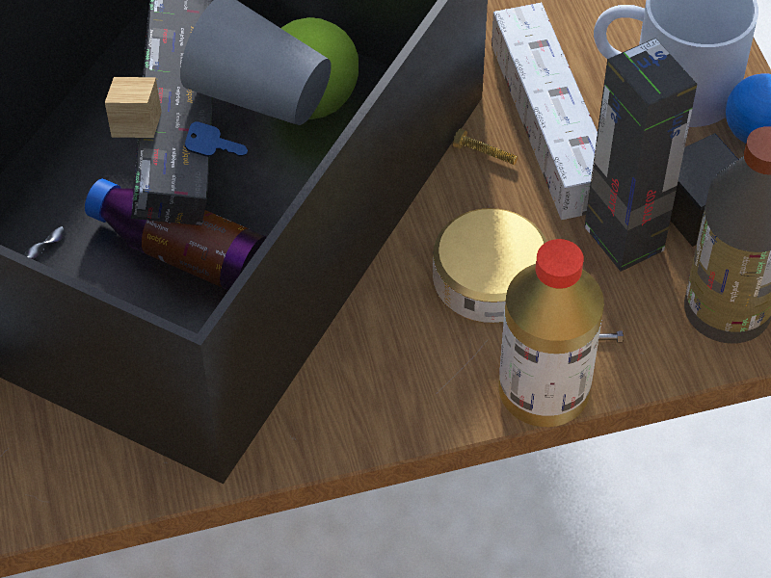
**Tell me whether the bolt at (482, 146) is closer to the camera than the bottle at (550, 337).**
No.

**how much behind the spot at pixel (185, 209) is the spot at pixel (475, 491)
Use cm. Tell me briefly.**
I'd say 92 centimetres.

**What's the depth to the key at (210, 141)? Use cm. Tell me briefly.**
Roughly 128 centimetres.

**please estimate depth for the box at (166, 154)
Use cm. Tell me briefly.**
About 127 centimetres.

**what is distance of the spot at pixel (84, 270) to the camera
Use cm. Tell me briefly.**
133 centimetres, roughly.

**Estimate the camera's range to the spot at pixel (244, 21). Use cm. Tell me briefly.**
About 125 centimetres.

